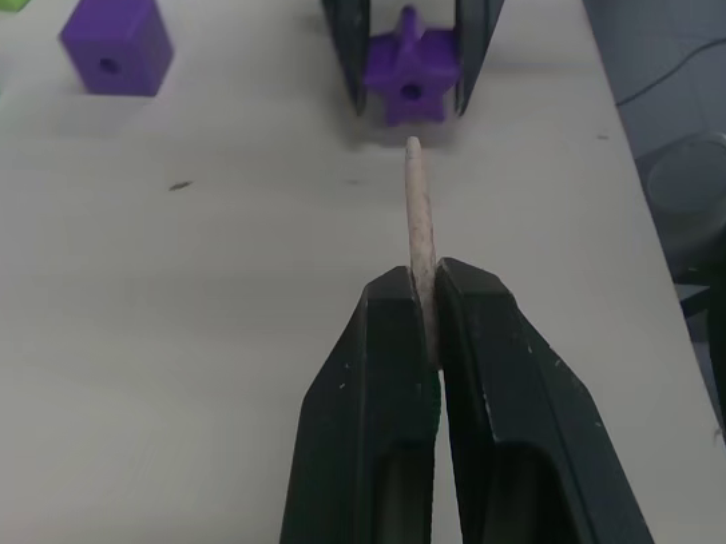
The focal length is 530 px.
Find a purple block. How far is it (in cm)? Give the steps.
Location: (412, 67)
Opposite edges: (411, 6), (411, 122)
Apparent size = 122 - 6 = 116 px
Real size: about 4.0 cm
Distance from the camera = focal length * real size / apparent size = 530 * 4.0 / 116 = 18.3 cm
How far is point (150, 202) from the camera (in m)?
0.18
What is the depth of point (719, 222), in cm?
33.1
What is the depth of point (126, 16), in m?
0.20
